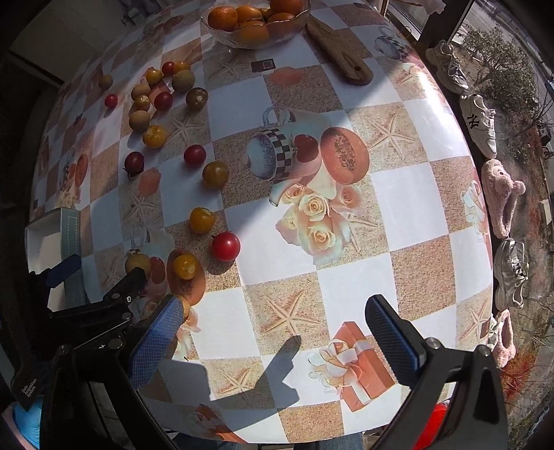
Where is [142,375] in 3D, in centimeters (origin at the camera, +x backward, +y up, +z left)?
(-5.8, -5.9, 5.3)

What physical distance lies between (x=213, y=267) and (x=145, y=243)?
8.0 centimetres

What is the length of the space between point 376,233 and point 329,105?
0.401 feet

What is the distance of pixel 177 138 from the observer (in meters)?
0.19

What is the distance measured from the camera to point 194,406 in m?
0.17

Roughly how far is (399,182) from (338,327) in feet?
0.43

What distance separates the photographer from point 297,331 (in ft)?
0.54

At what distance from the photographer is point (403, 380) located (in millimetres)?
59

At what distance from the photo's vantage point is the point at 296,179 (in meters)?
0.17

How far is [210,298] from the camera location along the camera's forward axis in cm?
17.5

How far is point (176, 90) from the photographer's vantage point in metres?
0.19

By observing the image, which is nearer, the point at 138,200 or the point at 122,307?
the point at 122,307

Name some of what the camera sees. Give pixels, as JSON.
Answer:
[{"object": "tray", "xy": [68, 224]}]

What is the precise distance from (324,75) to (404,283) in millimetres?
210

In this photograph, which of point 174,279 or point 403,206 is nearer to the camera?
point 403,206

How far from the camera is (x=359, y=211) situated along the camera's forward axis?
16.5cm

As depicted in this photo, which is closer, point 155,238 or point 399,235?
point 399,235

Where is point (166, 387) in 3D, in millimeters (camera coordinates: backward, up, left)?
(-173, -186, 127)
